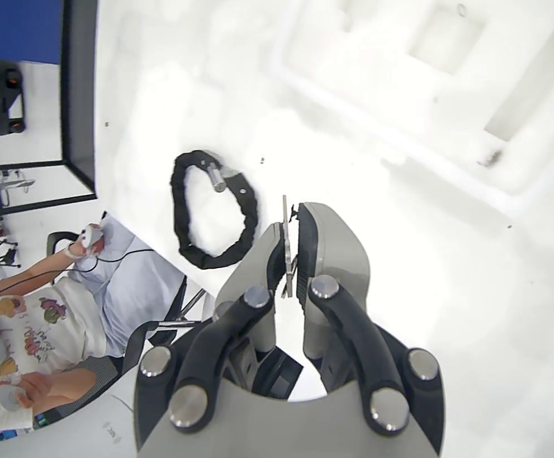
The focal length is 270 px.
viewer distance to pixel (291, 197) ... 383 millimeters
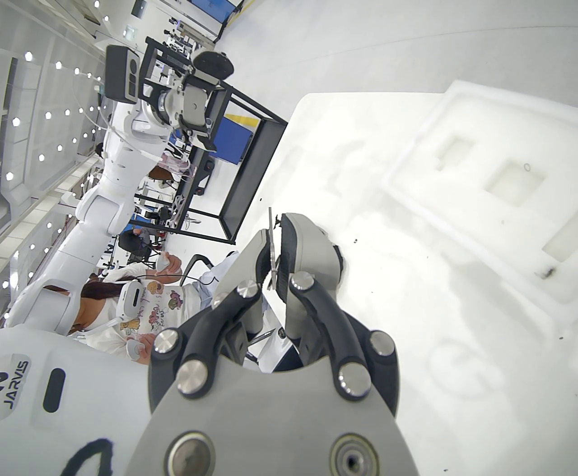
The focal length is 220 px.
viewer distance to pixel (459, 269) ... 300 millimeters
